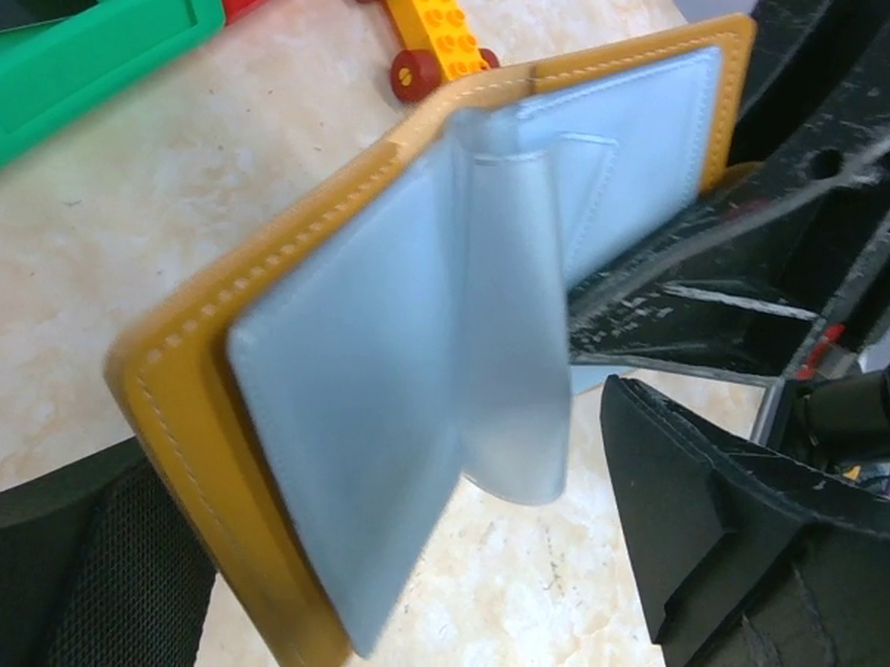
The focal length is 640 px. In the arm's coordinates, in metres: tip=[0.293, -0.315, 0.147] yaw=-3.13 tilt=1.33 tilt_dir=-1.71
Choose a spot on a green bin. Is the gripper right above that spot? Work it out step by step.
Green bin: pixel (6, 84)
Spot straight below the gripper: (432, 395)
Error right in the picture: about -0.112 m
Error up in the picture: about 0.103 m
Picture right, in the arm's axes = (cos(yaw), sin(yaw)) = (cos(-3.13), sin(-3.13)) = (-1.000, -0.012)
Picture up, in the arm's axes = (-sin(yaw), cos(yaw)) = (0.012, -1.000)
Move = error right * picture right + error up * picture up = -0.112 * (-1.000, -0.012) + 0.103 * (0.012, -1.000) = (0.113, -0.102) m
Target = tip + move = (0.293, -0.315) + (0.113, -0.102) = (0.406, -0.417) m
Length of the move = sqrt(0.113^2 + (-0.102)^2) = 0.152 m
Lined up (within 0.02 m)? 0.152 >= 0.02, so no
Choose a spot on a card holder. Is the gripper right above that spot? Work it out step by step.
Card holder: pixel (341, 375)
Spot straight below the gripper: (432, 395)
Error right in the picture: about -0.038 m
Error up in the picture: about -0.013 m (measured parallel to the ground, though from here the point appears above the landing spot)
Picture right, in the arm's axes = (cos(yaw), sin(yaw)) = (cos(-3.13), sin(-3.13)) = (-1.000, -0.012)
Picture up, in the arm's axes = (-sin(yaw), cos(yaw)) = (0.012, -1.000)
Move = error right * picture right + error up * picture up = -0.038 * (-1.000, -0.012) + (-0.013) * (0.012, -1.000) = (0.038, 0.013) m
Target = tip + move = (0.293, -0.315) + (0.038, 0.013) = (0.331, -0.302) m
Length of the move = sqrt(0.038^2 + 0.013^2) = 0.040 m
Lined up (within 0.02 m)? 0.040 >= 0.02, so no
